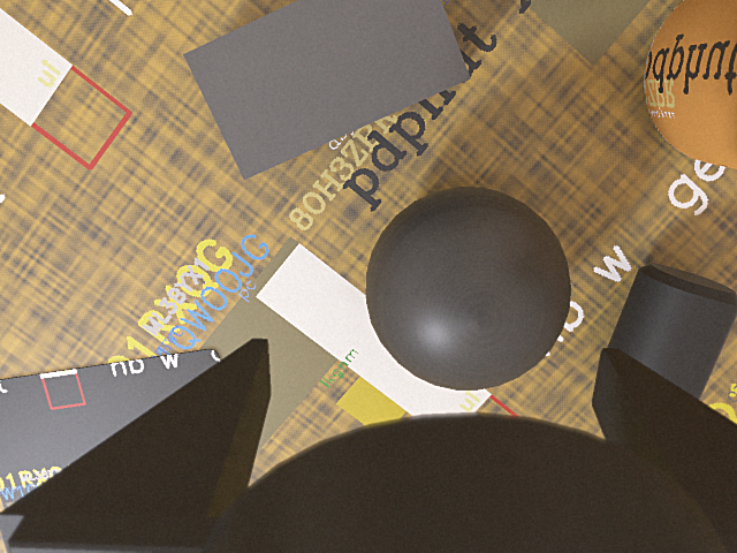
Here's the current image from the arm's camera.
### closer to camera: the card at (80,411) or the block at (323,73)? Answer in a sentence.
Weighing the card at (80,411) against the block at (323,73) for camera distance, the nearer is the block.

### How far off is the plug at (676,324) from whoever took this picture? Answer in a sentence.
The range from the camera to the plug at (676,324) is 20.1 centimeters.

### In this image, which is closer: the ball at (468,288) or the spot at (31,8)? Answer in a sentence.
In the comparison between the ball at (468,288) and the spot at (31,8), the closer to the camera is the ball at (468,288).

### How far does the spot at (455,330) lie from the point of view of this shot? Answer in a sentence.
The estimated depth of the spot at (455,330) from the camera is 16.9 centimeters.

